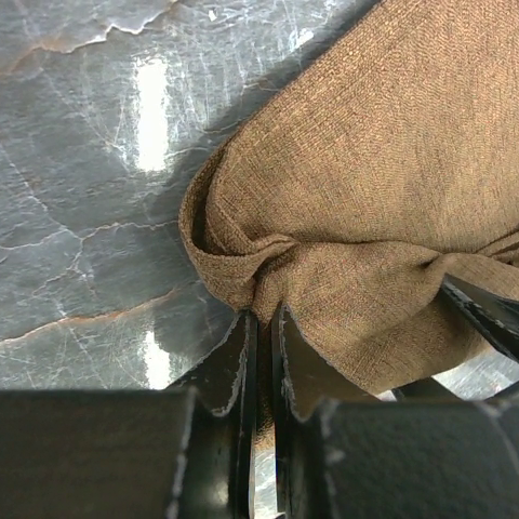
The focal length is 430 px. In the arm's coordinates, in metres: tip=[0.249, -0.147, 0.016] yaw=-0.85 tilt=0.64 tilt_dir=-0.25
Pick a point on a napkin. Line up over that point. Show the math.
Napkin: at (417, 161)
Spot straight below the gripper: (253, 300)
Offset right in the image ≈ 0.073 m
Offset up in the image ≈ 0.041 m
Image right, in the arm's axes = (cos(yaw), sin(yaw)) = (cos(-0.85), sin(-0.85)) = (0.660, -0.751)
Image up, in the arm's axes = (-sin(yaw), cos(yaw)) = (0.751, 0.660)
Move = offset right * image right + offset up * image up = 0.073 * (0.660, -0.751) + 0.041 * (0.751, 0.660) = (0.079, -0.028) m
Target = tip + move = (0.249, -0.147) + (0.079, -0.028) = (0.328, -0.175) m
Distance to move = sqrt(0.079^2 + (-0.028)^2) = 0.084 m
Already lined up (within 0.02 m)? 0.084 >= 0.02, so no
